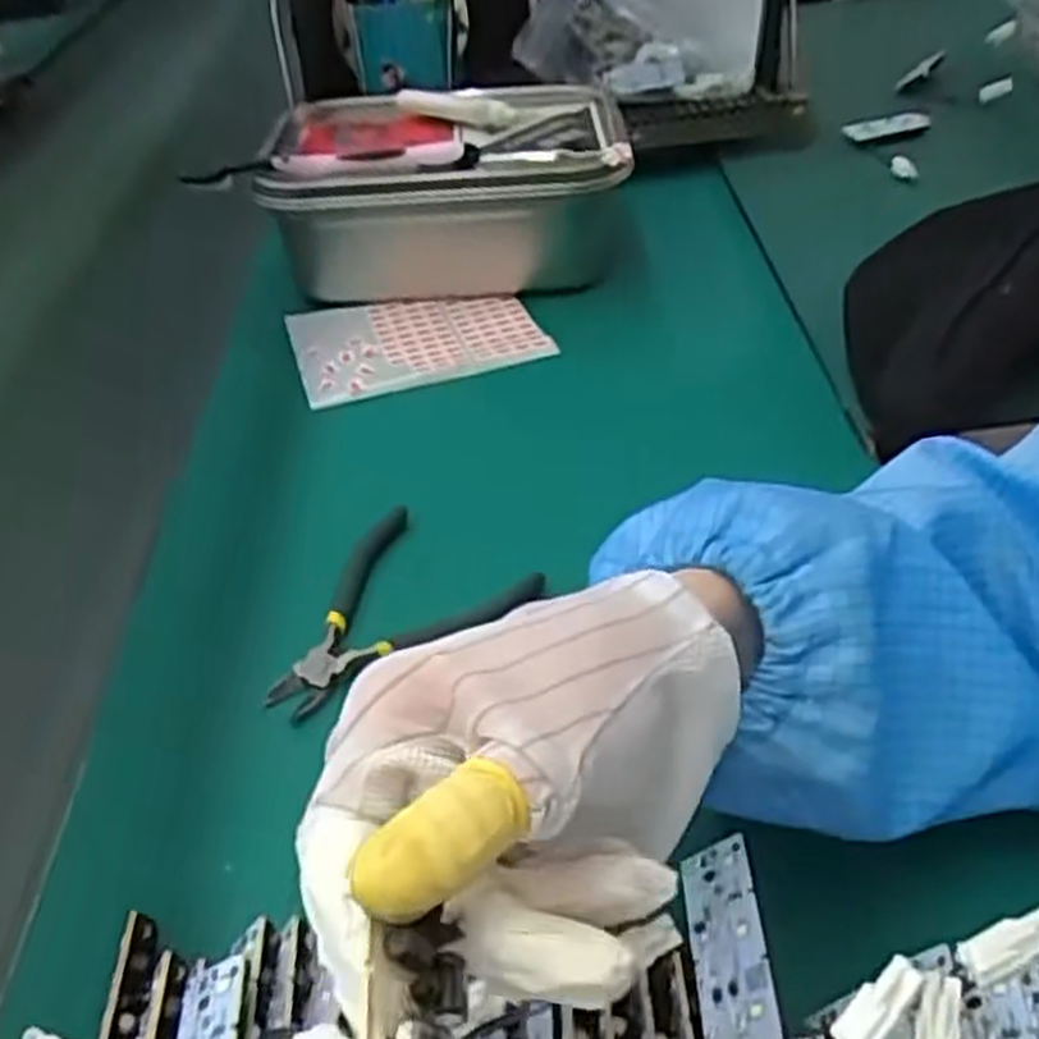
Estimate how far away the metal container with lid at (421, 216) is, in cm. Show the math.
Edges: (252, 192), (632, 170)
Actual size ≈ 25.8 cm
Size in pixels = sqrt((632 - 252)^2 + (192 - 170)^2) = 381 px
Focal length ≈ 1000 px
Distance = focal length * actual size / size in pixels = 1000 * 25.8 / 381 = 67.7 cm
